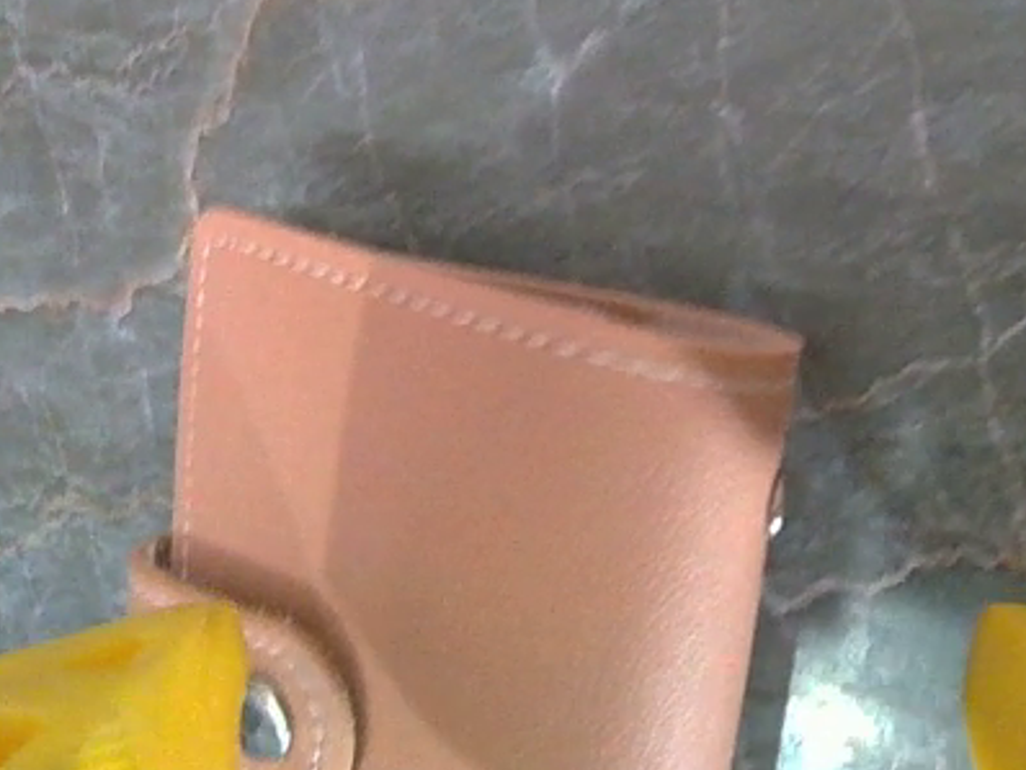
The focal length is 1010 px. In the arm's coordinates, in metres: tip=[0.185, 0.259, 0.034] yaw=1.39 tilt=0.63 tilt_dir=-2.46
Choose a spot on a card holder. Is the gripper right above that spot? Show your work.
Card holder: pixel (496, 539)
Going straight down, the gripper lands at: (610, 653)
Error right in the picture ≈ -0.011 m
Error up in the picture ≈ 0.009 m
Picture right, in the arm's axes = (cos(yaw), sin(yaw)) = (cos(1.39), sin(1.39)) = (0.180, 0.984)
Picture up, in the arm's axes = (-sin(yaw), cos(yaw)) = (-0.984, 0.180)
Move = error right × picture right + error up × picture up = -0.011 × (0.180, 0.984) + 0.009 × (-0.984, 0.180) = (-0.011, -0.009) m
Goal = tip + move = (0.185, 0.259) + (-0.011, -0.009) = (0.174, 0.250) m
Length of the move = √((-0.011)² + (-0.009)²) = 0.014 m
Lined up (within 0.02 m)? 0.014 < 0.02, so yes
